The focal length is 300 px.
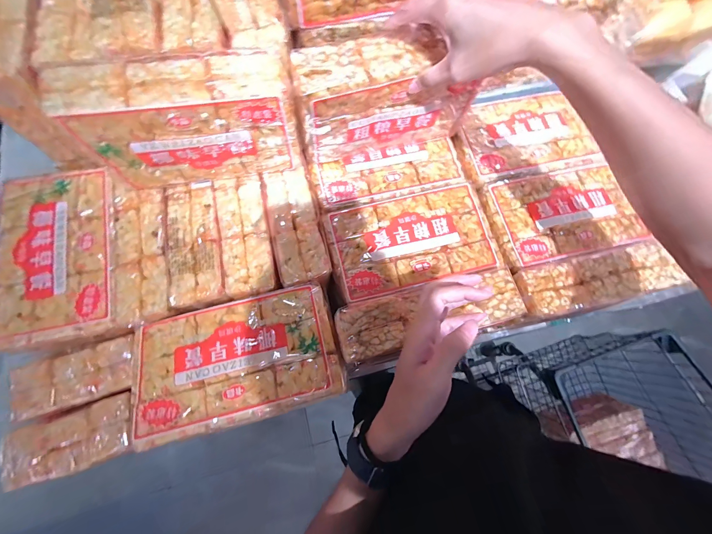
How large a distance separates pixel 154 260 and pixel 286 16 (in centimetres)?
33.0

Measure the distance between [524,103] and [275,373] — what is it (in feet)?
1.838

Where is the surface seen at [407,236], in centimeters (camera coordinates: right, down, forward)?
(7.1, -4.2, 41.4)

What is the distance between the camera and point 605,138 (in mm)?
269

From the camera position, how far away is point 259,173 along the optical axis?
1.404ft

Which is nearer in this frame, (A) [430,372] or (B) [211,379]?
(A) [430,372]

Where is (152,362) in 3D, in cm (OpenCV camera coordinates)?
(-23.8, 11.2, 35.0)

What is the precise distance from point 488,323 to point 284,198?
318 mm

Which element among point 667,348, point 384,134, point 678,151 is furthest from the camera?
point 667,348

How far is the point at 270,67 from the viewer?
1.030 ft

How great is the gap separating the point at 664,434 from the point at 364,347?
105.7 cm

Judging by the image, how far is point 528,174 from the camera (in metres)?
0.467

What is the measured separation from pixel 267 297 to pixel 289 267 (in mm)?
48

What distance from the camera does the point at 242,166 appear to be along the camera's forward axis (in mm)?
410

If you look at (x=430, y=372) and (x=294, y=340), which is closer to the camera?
(x=430, y=372)

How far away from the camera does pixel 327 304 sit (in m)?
0.391

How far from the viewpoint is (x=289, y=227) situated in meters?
0.412

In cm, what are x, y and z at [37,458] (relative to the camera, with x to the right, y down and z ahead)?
(-35.6, 21.4, 33.4)

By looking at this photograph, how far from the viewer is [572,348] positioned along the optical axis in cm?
103.3

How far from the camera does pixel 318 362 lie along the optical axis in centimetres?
35.2

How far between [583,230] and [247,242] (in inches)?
18.53

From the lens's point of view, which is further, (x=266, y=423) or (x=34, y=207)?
(x=266, y=423)

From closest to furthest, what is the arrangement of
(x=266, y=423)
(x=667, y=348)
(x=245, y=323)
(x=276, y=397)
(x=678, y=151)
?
(x=678, y=151) → (x=276, y=397) → (x=245, y=323) → (x=667, y=348) → (x=266, y=423)
